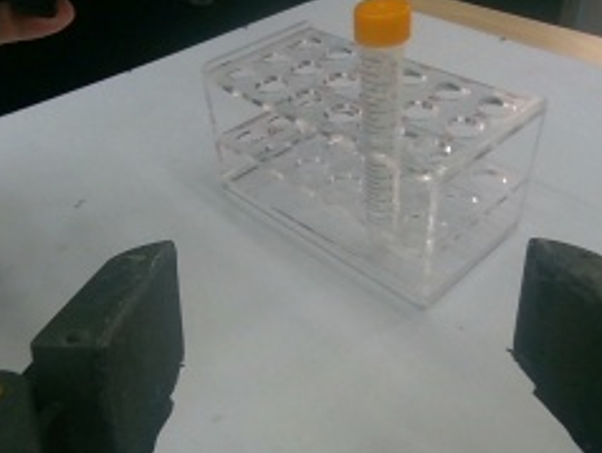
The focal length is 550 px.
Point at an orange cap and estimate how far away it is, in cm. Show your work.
Pixel: (383, 11)
Edges: (355, 21), (408, 21)
Size in pixels = 408 - 355 = 53 px
Physical size ~ 1.9 cm
Distance from the camera = focal length * physical size / size in pixels = 550 * 1.9 / 53 = 19.7 cm
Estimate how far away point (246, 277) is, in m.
0.28
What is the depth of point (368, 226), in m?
0.27
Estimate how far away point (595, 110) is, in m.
0.37
